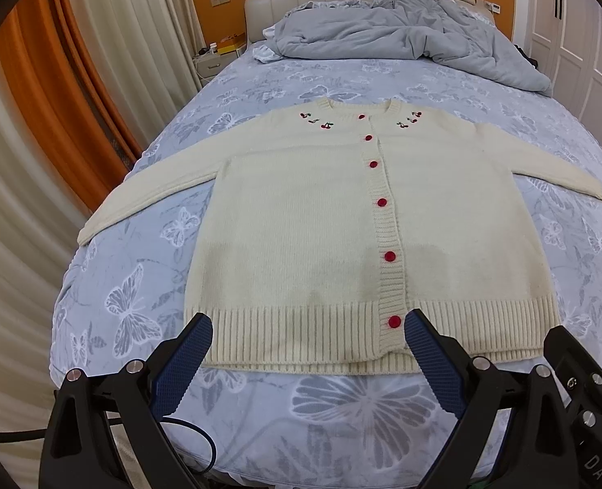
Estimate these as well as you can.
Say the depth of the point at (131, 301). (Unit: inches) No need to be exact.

About 12 in.

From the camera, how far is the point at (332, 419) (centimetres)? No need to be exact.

About 20 cm.

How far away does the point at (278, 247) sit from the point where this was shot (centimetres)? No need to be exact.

About 30 cm.

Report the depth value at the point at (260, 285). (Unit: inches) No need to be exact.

About 11 in.

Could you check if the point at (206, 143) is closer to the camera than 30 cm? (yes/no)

No.

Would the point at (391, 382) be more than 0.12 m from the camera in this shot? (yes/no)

Yes.

